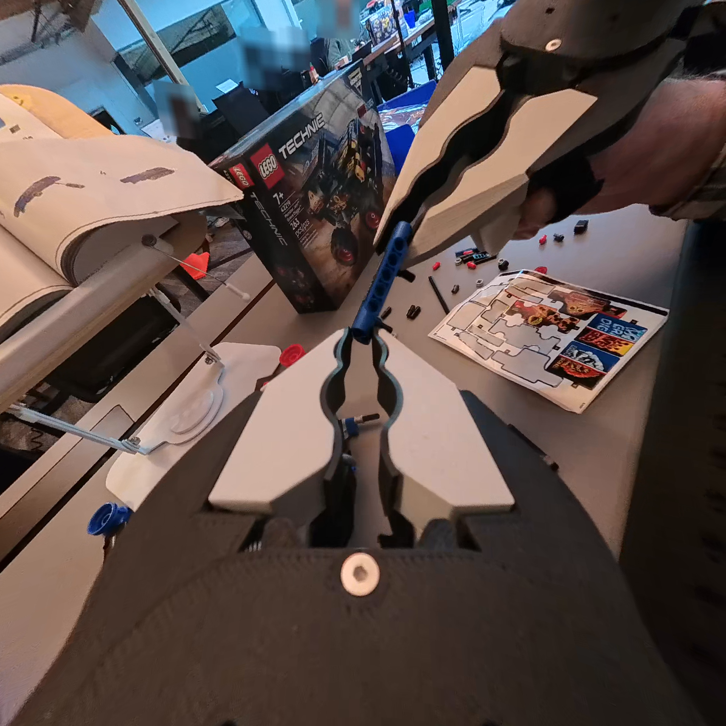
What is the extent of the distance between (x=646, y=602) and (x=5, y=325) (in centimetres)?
40.1

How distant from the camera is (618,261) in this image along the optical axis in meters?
0.269

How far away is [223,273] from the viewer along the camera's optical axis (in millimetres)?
2899

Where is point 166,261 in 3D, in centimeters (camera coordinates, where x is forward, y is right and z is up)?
(28.0, -18.1, 9.3)

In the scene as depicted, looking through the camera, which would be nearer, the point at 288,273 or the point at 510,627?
the point at 510,627

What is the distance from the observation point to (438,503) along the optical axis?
6.4 centimetres

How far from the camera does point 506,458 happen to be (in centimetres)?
7.3

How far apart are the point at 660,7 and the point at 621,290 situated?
0.587 feet

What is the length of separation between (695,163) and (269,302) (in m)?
0.471

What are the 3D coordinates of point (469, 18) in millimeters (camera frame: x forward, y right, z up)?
(3989, 1394, 4514)

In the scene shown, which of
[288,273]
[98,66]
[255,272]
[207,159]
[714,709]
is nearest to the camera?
[714,709]

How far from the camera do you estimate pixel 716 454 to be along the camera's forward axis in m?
0.150

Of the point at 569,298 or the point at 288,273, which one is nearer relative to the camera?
the point at 569,298

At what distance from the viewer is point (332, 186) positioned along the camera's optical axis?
0.368 meters

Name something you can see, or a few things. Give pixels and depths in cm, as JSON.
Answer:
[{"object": "sticker sheet", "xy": [550, 338], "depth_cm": 24.4}, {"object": "long blue Technic beam", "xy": [383, 279], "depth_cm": 13.9}]

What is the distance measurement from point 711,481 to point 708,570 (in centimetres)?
4.1

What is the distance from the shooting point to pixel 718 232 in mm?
225

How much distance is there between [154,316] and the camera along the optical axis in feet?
4.149
